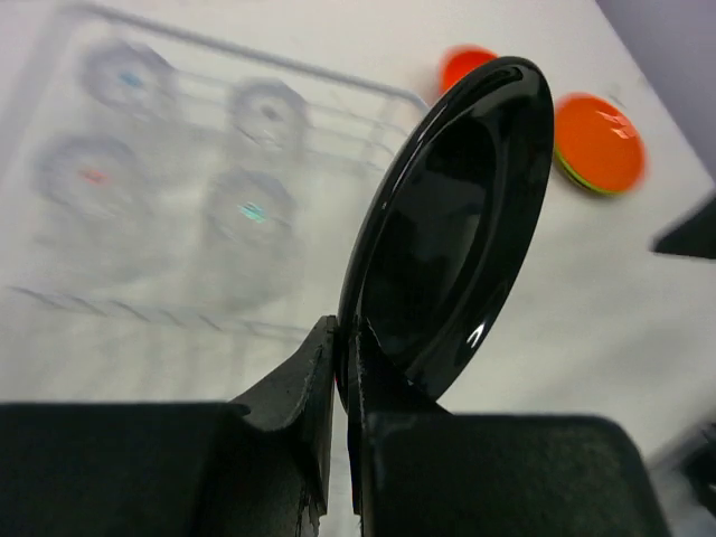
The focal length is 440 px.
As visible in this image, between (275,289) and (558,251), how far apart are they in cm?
36.5

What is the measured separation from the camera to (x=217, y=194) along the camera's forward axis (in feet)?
1.387

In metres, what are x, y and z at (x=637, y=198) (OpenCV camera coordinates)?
(0.407, -0.110, 0.647)

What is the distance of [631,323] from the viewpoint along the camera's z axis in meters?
0.559

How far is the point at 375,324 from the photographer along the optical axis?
0.175 metres

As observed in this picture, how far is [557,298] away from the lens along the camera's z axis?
1.741 ft

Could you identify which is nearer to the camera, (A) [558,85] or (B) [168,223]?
(B) [168,223]

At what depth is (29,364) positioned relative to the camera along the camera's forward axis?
32.7 centimetres

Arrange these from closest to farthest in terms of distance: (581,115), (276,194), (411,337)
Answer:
(411,337), (276,194), (581,115)

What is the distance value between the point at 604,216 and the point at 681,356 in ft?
0.691

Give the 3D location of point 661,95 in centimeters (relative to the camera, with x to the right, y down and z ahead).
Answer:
(47.5, -28.2, 68.9)

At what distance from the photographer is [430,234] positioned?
183mm

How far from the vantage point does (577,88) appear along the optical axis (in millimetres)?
688

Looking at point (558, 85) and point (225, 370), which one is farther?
point (558, 85)

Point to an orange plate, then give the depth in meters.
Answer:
(599,140), 0.618 meters

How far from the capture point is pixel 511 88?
0.515 feet

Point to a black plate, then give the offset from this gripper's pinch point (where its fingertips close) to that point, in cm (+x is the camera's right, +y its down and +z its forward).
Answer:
[453,234], offset (4.8, -4.1, 4.6)

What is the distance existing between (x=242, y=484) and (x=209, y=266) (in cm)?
37.8

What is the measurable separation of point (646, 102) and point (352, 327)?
818mm
